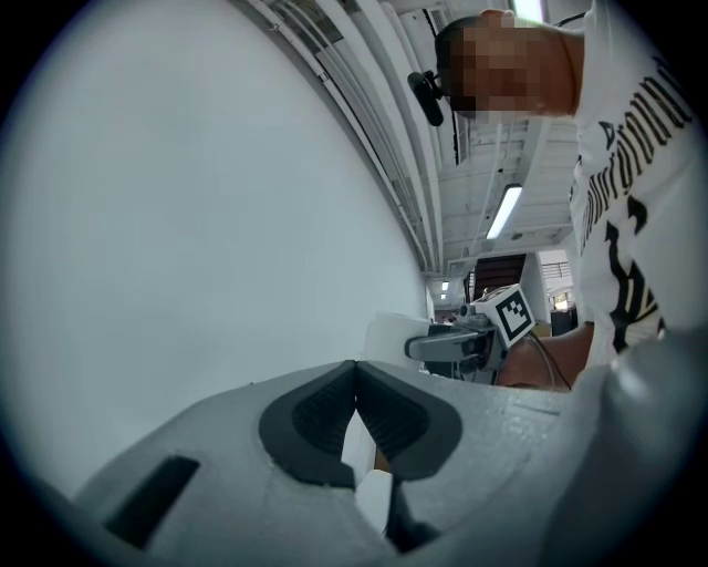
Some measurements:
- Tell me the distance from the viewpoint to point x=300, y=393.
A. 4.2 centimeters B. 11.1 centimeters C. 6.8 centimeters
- C
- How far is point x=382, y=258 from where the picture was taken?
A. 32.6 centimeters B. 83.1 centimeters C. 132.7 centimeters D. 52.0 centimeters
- C
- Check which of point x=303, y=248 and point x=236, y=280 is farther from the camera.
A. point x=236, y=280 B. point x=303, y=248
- B
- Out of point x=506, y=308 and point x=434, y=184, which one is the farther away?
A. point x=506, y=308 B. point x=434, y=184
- B
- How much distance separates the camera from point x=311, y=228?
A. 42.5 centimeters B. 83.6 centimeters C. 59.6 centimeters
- C
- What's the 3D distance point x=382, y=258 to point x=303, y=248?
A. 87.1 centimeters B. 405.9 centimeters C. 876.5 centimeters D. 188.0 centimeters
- A
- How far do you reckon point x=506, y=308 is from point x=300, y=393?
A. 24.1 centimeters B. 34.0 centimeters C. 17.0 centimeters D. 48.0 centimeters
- A
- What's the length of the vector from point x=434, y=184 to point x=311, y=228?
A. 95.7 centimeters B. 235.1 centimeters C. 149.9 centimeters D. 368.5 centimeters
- C
